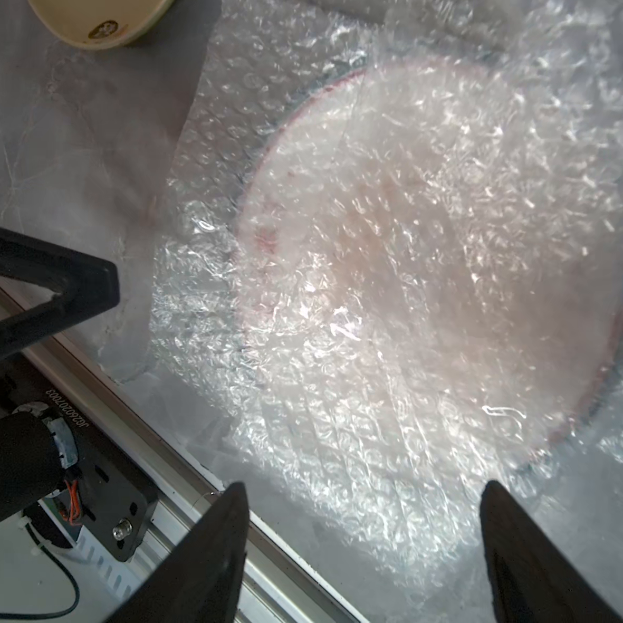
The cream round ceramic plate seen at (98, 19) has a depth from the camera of 21.6 cm.
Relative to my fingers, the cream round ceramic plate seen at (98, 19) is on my left.
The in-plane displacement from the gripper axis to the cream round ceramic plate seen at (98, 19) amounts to 16.5 cm left and 13.5 cm up.
